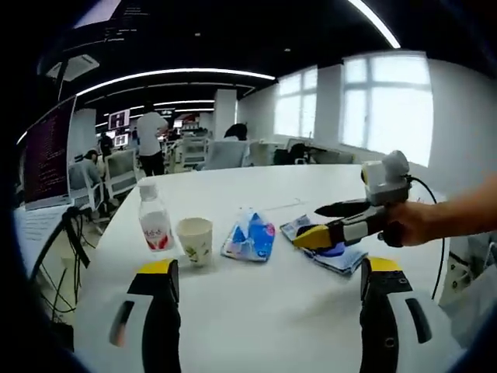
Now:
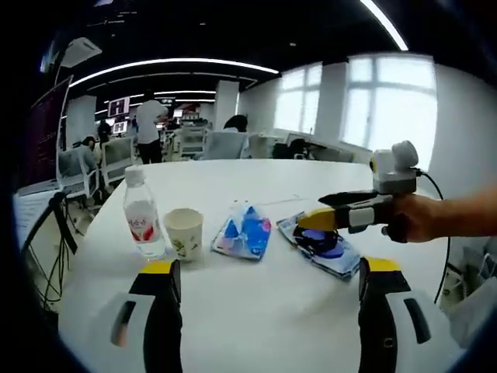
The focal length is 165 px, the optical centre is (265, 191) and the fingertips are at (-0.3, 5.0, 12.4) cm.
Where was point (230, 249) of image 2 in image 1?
[238, 253]
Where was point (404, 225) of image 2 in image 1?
[399, 231]
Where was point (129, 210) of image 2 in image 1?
[144, 221]
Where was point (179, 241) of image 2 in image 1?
[191, 247]
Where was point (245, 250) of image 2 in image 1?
[252, 253]
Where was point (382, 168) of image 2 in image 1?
[373, 179]
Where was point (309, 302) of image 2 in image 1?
[311, 302]
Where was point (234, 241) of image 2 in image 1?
[241, 245]
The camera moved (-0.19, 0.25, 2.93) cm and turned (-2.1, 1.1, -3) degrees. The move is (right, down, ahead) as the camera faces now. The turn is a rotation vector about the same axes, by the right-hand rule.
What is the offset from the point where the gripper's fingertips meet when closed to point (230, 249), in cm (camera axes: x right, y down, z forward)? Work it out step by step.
Match in image 1: (238, 253)
Lens distortion: small
Corrected for the turn = (238, 253) rotated by (2.1, -1.1, 3) degrees = (232, 245)
Disparity in y = 245 - 249 = -4 px, too small to triangulate
Depth ~ 28.5 cm
Right of the camera ~ -6.4 cm
Down from the camera ~ 10.6 cm
Offset = (right, down, depth) - fingertips = (-6.4, 10.6, 28.5) - (-0.3, 5.0, 12.4) = (-6.1, 5.6, 16.1) cm
Between the fingers? no
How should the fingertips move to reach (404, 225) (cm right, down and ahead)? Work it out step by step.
Match in image 1: (399, 231)
Lens distortion: too large to triangulate
Depth ~ 17.3 cm
Right of the camera ~ 20.5 cm
Down from the camera ~ 5.0 cm
Offset = (right, down, depth) - fingertips = (20.5, 5.0, 17.3) - (-0.3, 5.0, 12.4) = (20.8, 0.0, 4.9) cm
Between the fingers? no
